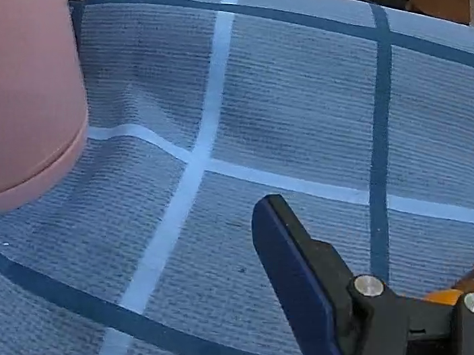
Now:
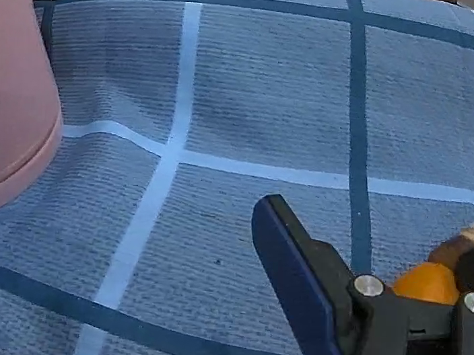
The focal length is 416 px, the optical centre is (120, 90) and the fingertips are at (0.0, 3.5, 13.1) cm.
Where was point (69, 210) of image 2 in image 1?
[95, 213]
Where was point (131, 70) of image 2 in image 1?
[159, 75]
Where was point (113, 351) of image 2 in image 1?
out of view
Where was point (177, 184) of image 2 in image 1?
[203, 192]
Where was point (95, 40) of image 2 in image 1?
[124, 43]
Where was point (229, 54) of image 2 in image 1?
[258, 65]
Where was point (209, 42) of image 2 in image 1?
[239, 52]
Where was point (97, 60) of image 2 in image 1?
[125, 63]
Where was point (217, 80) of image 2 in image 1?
[245, 90]
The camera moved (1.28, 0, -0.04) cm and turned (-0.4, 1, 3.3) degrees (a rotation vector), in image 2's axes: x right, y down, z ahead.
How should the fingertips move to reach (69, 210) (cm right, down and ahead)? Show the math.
Match in image 1: (95, 213)
Lens distortion: small
With the camera's turn undone = (95, 213) rotated by (0.4, -1, -3.3) degrees = (95, 211)
Parallax in x = 95 - 69 = 26 px
Pixels from centre = 95 - 120 = -25 px
Depth = (focal length * move right - pixels from centre * move ahead) / parallax = (416 * 1.28 - (-25) * (-0.04)) / 26 = (532.48 - 1) / 26 = 531.48 / 26 = 20.4 cm
Right of the camera ~ -2.6 cm
Down from the camera ~ 6.1 cm
From the fingertips = (right, down, depth) - fingertips = (-2.6, 6.1, 20.4) - (0.0, 3.5, 13.1) = (-2.6, 2.6, 7.3) cm
Would the fingertips close on that exact spot? no
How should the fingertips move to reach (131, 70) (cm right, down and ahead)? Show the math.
Match in image 1: (159, 75)
Lens distortion: small
With the camera's turn undone = (159, 75) rotated by (0.4, -1, -3.3) degrees = (151, 70)
Parallax in x = 151 - 131 = 20 px
Pixels from centre = 151 - 120 = 31 px
Depth = (focal length * move right - pixels from centre * move ahead) / parallax = (416 * 1.28 - 31 * (-0.04)) / 20 = (532.48 - (-1.24)) / 20 = 533.72 / 20 = 26.7 cm
Right of the camera = (x - centre x) * depth / focal length = (131 - 120) * 26.7 / 416 = 0.7 cm
Down from the camera = (y - centre y) * depth / focal length = (70 - 90) * 26.7 / 416 = -1.3 cm
From the fingertips = (right, down, depth) - fingertips = (0.7, -1.3, 26.7) - (0.0, 3.5, 13.1) = (0.7, -4.8, 13.6) cm
Would the fingertips close on that exact spot? no
